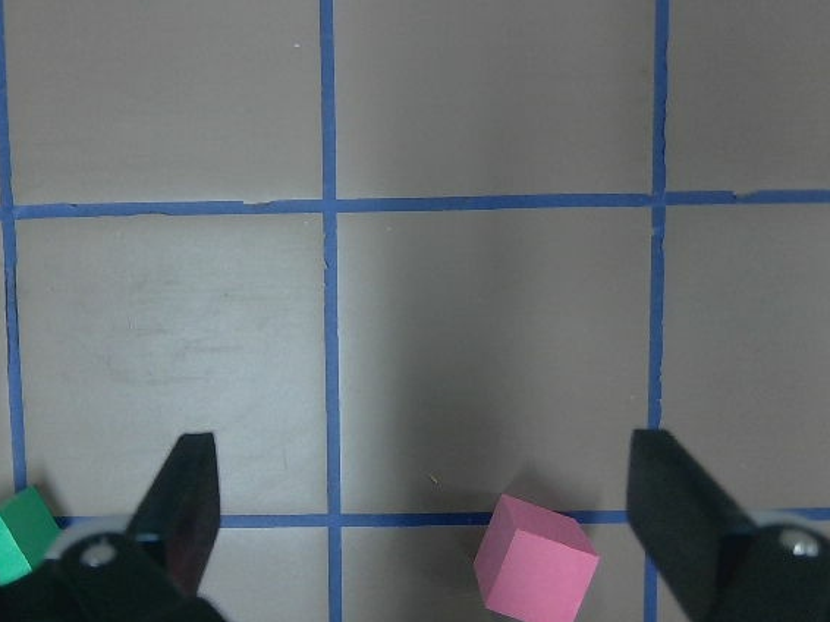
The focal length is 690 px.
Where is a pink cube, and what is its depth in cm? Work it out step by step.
Location: (534, 564)
Edges: (481, 546), (589, 584)
Apparent span = √((589 − 481)² + (584 − 546)²) = 114 px
Physical span ≈ 7.8 cm
Depth = focal length × physical span / apparent span = 690 × 7.8 / 114 = 47.2 cm
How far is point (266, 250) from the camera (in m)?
0.507
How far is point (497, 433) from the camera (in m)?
0.515
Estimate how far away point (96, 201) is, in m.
0.505
